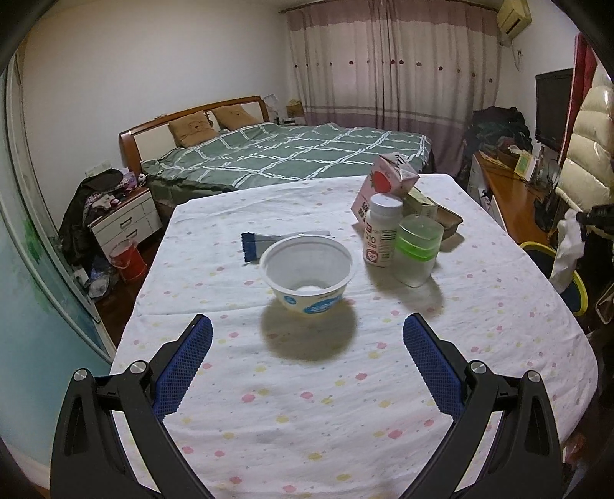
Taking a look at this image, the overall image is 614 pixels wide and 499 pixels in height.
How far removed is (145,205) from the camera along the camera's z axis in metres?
1.559

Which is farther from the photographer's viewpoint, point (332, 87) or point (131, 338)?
point (332, 87)

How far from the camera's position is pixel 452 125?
2.173 meters

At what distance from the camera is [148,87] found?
4.794ft

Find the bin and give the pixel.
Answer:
[576, 280]

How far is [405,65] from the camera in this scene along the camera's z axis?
6.704ft

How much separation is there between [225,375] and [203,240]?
24.6 cm

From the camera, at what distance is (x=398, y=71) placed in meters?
2.139

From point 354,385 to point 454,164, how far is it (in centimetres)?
316.7

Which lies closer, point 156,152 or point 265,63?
point 156,152

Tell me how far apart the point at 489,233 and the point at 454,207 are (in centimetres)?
9.2

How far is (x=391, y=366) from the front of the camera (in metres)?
0.188

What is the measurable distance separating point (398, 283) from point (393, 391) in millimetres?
135

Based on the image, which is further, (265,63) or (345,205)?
(265,63)

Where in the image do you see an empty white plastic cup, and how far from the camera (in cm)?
(307, 271), 28.3 cm

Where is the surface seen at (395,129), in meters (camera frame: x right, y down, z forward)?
(1.184, -1.623, 2.616)

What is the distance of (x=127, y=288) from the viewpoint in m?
1.395

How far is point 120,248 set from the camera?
1.389 meters

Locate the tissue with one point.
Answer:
[570,246]

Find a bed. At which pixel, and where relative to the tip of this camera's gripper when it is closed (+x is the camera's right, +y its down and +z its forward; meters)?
[288,154], offset (-0.111, -0.698, 1.349)

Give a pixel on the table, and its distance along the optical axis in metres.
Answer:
(345, 384), 0.180 metres

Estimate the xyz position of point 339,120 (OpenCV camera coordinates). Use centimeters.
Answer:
(49.0, -187.2, 293.6)

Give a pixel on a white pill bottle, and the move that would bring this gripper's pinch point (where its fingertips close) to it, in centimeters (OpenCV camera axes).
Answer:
(382,230), offset (9.0, -6.1, 13.3)
